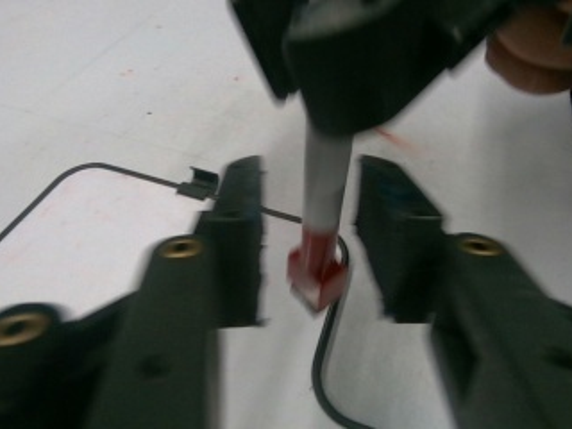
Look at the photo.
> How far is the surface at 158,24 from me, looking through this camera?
0.338m.
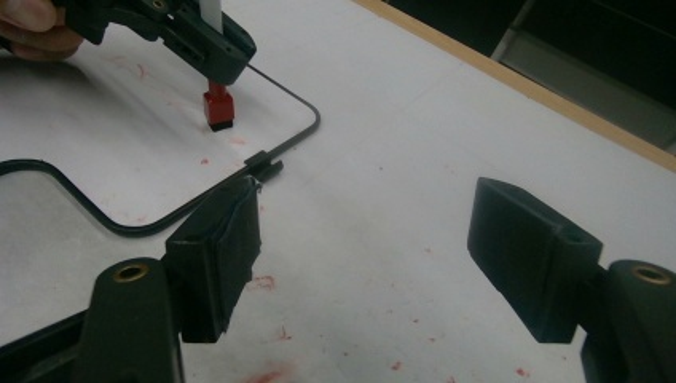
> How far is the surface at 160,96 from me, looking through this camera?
0.239m.
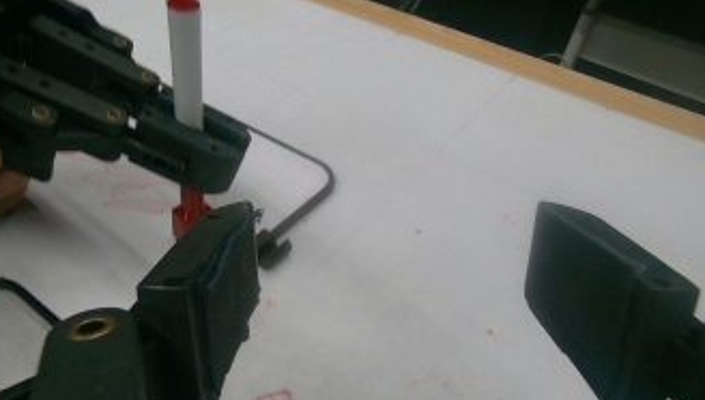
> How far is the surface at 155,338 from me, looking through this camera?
0.068m.
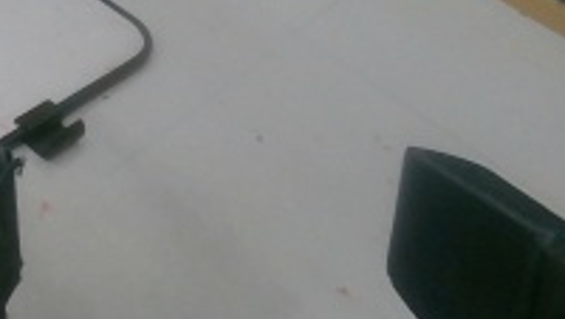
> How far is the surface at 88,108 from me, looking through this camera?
0.220m.
